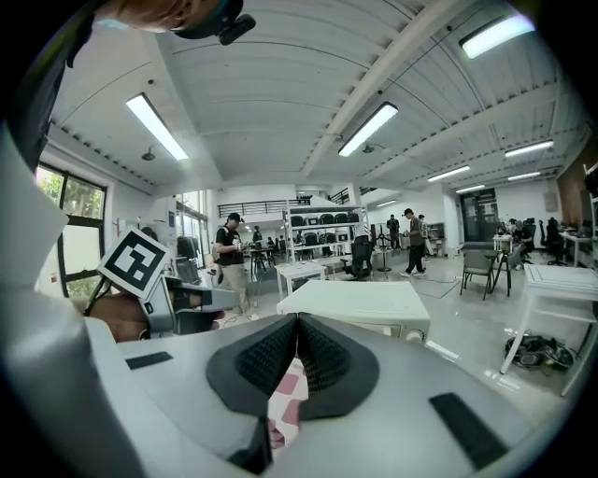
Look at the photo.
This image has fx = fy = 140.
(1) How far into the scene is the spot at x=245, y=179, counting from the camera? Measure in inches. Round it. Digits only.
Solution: 117
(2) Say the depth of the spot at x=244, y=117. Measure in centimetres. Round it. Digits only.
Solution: 142
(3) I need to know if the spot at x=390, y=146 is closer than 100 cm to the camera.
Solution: No.
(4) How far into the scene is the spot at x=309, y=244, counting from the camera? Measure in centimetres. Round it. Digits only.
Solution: 287
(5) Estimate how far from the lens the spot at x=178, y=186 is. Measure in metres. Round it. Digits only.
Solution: 2.59
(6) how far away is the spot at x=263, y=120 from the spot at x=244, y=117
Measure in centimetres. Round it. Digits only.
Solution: 28
